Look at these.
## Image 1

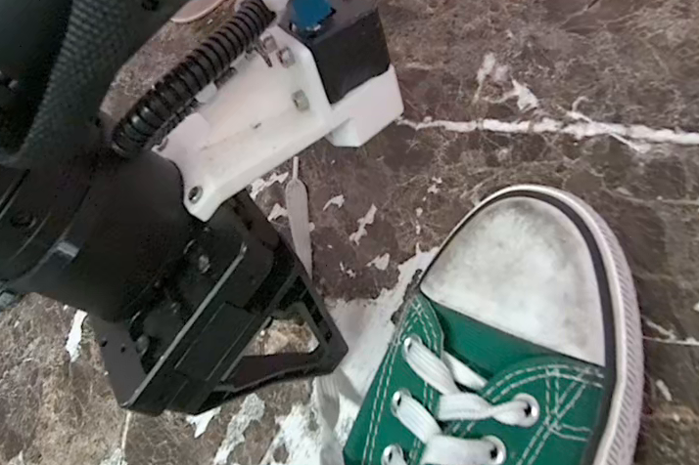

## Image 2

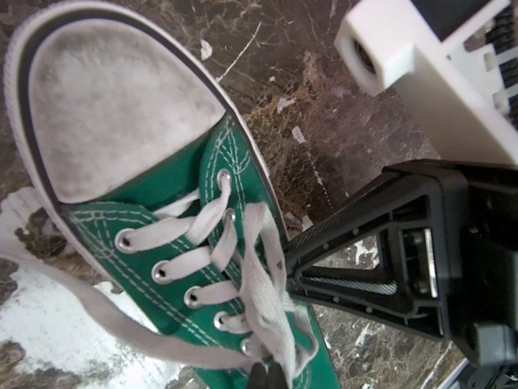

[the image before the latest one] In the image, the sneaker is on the right.
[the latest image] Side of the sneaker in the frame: left.
